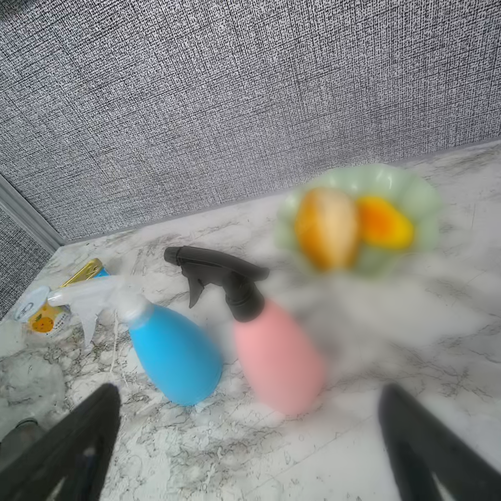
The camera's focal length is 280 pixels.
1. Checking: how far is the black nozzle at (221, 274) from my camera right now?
around 24.0 centimeters
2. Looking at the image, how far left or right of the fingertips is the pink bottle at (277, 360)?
right: 2.3 centimeters
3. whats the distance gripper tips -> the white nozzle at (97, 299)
around 23.8 centimeters
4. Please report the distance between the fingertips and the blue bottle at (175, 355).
around 24.4 centimeters
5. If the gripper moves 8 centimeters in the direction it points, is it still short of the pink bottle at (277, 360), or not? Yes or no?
yes
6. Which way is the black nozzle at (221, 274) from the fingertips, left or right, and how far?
left: 2.8 centimeters
